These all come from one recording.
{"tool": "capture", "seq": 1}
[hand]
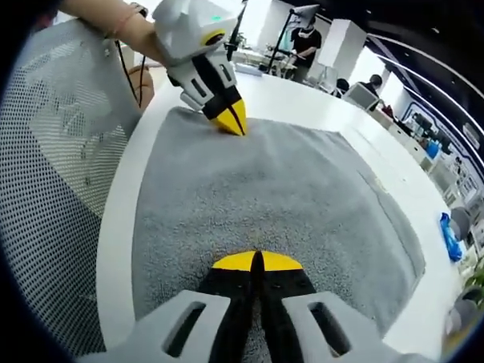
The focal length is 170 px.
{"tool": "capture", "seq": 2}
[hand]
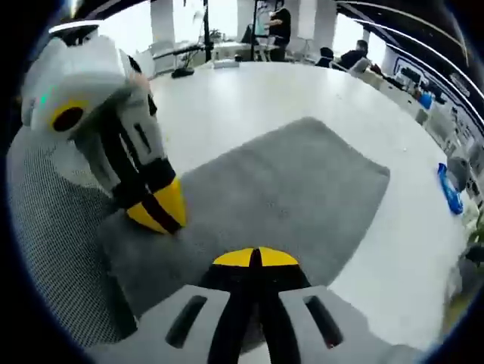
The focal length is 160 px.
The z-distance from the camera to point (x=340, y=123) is 0.292 m.
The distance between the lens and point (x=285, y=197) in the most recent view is 0.173 m.
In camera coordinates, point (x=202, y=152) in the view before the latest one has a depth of 0.187 m.
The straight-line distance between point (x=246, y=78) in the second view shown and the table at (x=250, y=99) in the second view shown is 0.169 m.
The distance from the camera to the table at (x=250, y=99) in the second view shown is 0.337 m.
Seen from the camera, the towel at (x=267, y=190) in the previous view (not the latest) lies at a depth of 0.169 m.
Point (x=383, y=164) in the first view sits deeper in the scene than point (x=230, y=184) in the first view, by 0.157 m.
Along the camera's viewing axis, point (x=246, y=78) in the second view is 0.443 m out.
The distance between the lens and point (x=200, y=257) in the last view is 0.128 m.
